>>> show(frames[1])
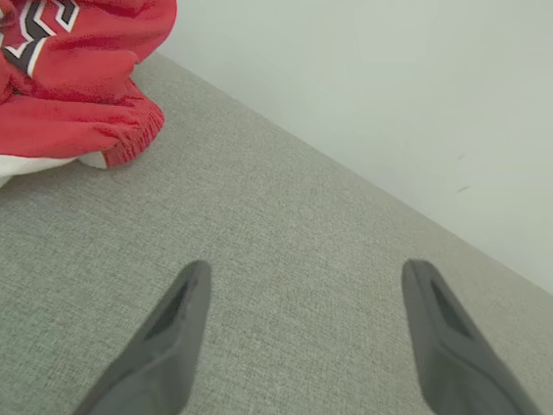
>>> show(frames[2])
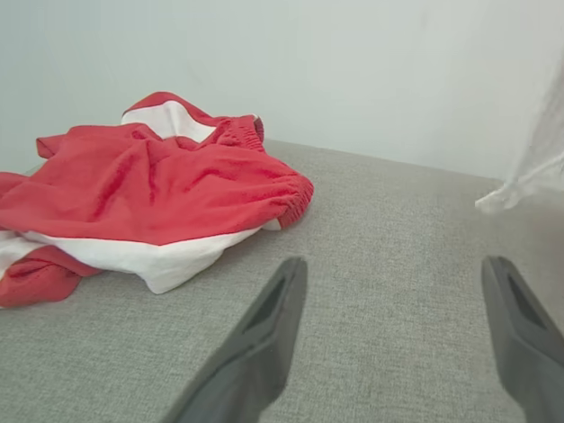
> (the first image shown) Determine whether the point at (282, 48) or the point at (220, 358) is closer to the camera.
Should be the point at (220, 358).
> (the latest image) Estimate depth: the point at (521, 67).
Close to 55.5cm.
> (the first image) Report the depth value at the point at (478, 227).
About 65.8cm.
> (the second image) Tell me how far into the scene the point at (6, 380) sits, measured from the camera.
About 22.8cm.
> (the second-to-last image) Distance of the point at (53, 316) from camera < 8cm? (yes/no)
no
